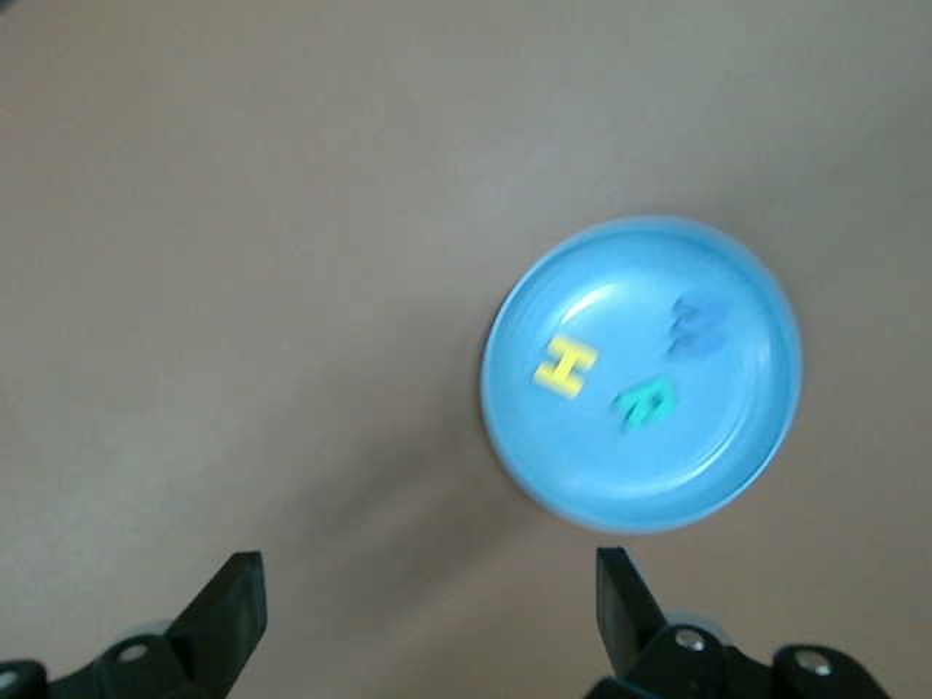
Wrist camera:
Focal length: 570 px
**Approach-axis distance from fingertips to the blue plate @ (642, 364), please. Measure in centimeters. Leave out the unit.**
21.3

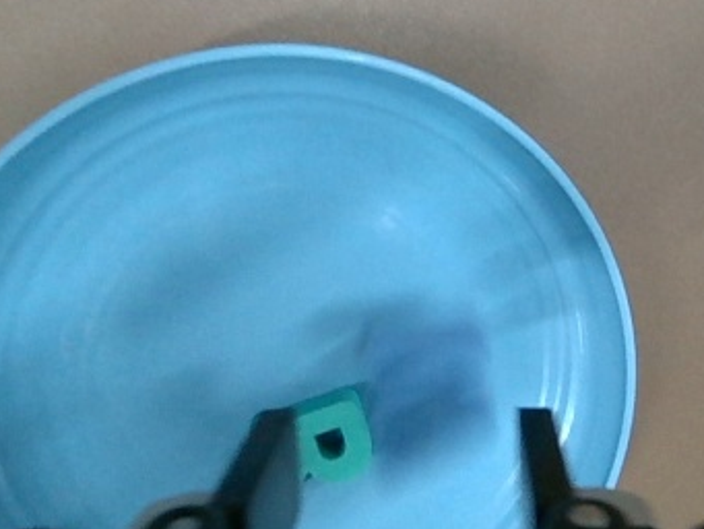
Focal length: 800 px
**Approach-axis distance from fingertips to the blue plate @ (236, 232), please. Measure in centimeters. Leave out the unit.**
6.7

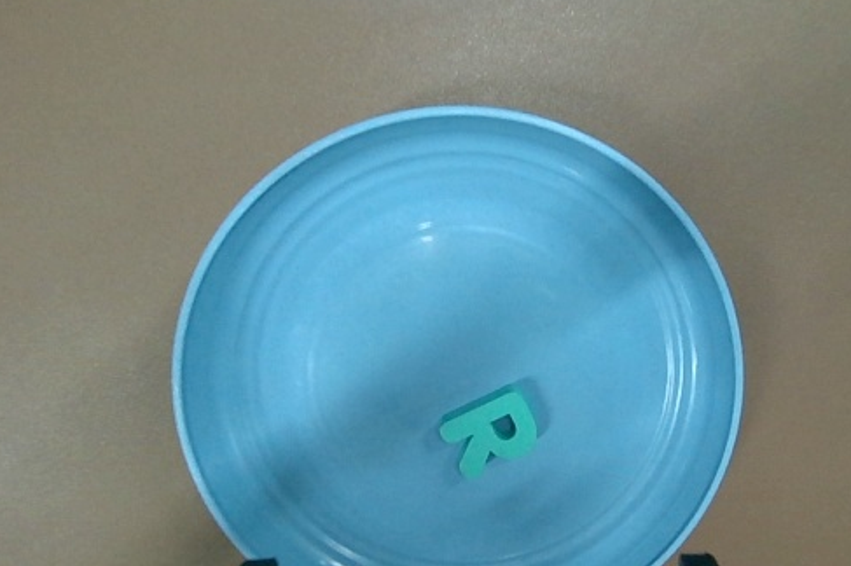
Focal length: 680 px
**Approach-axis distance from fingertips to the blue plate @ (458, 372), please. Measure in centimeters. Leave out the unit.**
9.5

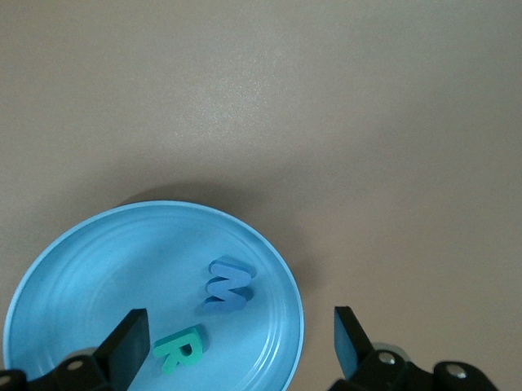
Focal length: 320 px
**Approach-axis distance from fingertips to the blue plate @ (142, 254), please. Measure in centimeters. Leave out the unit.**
6.5

